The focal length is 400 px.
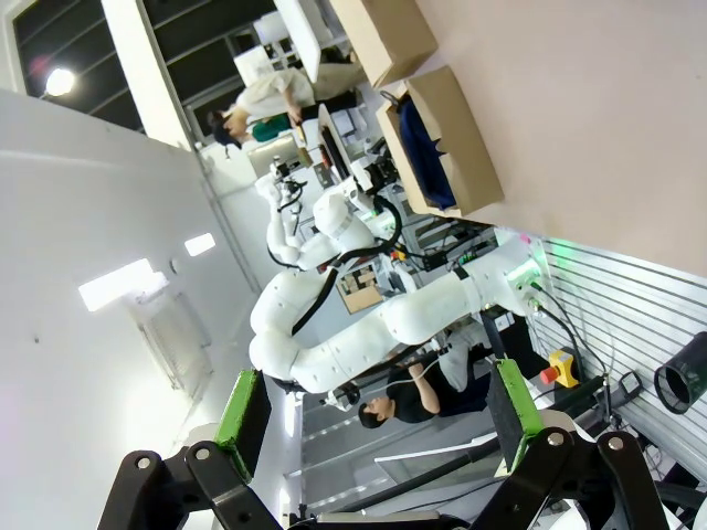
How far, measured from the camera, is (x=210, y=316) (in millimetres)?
3971

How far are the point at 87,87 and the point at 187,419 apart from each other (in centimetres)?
538.3

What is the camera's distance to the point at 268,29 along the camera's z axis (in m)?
4.643

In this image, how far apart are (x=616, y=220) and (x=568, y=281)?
1.491 feet

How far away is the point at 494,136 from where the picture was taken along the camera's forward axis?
0.571 metres

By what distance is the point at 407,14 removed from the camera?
1.857ft

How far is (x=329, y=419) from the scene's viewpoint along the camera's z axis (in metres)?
5.103

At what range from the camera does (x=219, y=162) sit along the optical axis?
589.8cm

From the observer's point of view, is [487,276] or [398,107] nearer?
[398,107]

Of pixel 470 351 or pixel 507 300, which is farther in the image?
pixel 470 351

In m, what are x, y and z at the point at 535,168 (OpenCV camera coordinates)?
(0.252, -0.148, 0.507)

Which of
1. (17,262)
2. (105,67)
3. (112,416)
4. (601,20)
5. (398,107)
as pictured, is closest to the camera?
(601,20)

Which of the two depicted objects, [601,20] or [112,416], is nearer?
[601,20]

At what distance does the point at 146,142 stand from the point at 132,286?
90.94 inches

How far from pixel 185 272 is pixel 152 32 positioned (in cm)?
419.5

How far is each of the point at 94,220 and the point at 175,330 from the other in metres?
1.125

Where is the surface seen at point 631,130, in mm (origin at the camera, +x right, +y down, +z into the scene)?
(263, -136, 299)

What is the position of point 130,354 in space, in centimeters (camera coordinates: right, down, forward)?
(-151.7, 54.5, 242.2)

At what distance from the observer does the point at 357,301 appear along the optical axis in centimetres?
362.5

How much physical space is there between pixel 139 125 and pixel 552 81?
6.361 metres

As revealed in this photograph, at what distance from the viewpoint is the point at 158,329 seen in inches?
113.55

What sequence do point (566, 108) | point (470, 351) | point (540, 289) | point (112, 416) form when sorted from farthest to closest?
point (470, 351), point (112, 416), point (540, 289), point (566, 108)

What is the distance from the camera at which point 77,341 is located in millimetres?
1970
